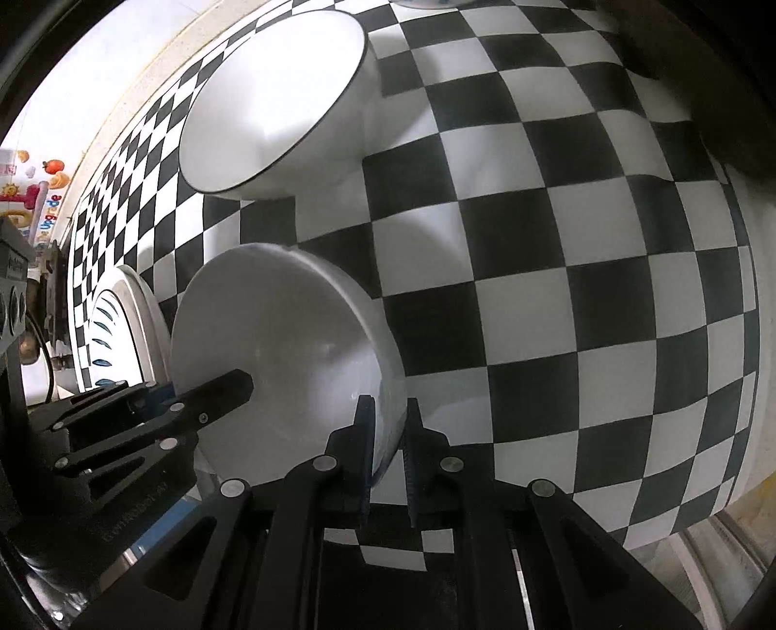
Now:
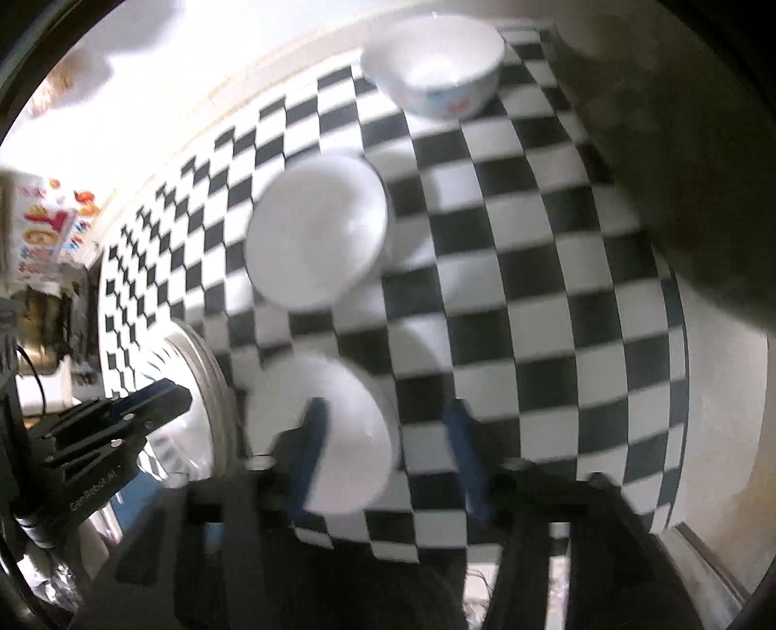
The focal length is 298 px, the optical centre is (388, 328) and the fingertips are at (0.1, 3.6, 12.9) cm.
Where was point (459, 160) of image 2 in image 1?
[461, 39]
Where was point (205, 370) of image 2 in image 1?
[140, 315]
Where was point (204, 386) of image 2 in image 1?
[139, 336]
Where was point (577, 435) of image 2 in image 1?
[653, 381]
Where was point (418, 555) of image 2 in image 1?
[426, 562]
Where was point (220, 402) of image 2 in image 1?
[155, 355]
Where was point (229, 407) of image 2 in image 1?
[165, 361]
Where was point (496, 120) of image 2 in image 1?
[502, 8]
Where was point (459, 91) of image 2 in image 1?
out of view
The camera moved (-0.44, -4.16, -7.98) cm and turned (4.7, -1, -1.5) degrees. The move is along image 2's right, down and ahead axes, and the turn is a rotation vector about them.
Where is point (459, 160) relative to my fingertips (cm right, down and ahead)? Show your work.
Same point in image 1: (461, 39)
Lens distortion: too large to triangulate
Depth ≈ 21.0 cm
Right of the camera ≈ 5.8 cm
Down from the camera ≈ -13.8 cm
Offset = (right, down, depth) − fingertips = (5.8, -13.8, 21.0) − (0.1, 3.6, 12.9) = (5.7, -17.4, 8.1) cm
Between the fingers? no
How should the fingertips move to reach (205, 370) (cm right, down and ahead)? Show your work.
Same point in image 1: (140, 315)
Lens distortion: too large to triangulate
Depth ≈ 27.1 cm
Right of the camera ≈ -19.4 cm
Down from the camera ≈ 4.5 cm
Offset = (right, down, depth) − fingertips = (-19.4, 4.5, 27.1) − (0.1, 3.6, 12.9) = (-19.5, 0.9, 14.2) cm
Between the fingers? no
